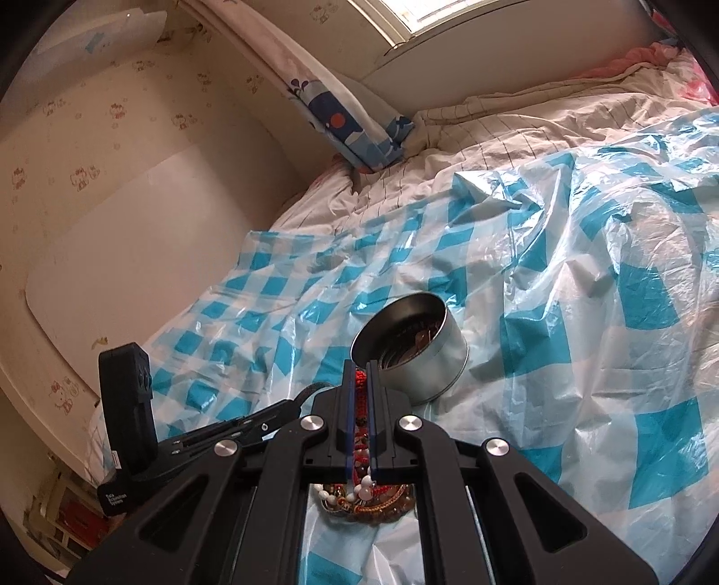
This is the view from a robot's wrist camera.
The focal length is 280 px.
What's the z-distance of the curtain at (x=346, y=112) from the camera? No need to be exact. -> 810 millimeters.
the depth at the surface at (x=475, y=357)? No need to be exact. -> 213 millimeters.
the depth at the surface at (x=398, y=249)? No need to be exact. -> 475 millimeters.
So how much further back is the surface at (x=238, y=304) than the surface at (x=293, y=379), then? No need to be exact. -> 263 millimeters.
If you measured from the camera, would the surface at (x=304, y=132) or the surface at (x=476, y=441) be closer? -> The surface at (x=476, y=441).
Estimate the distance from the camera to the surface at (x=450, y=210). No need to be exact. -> 461 millimeters.
